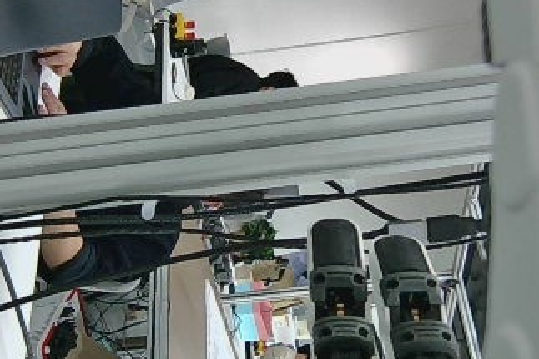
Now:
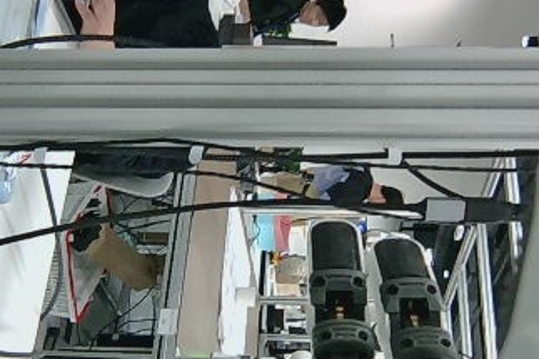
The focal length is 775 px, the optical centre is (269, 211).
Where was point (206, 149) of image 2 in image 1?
[161, 209]
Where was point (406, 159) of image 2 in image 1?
[361, 195]
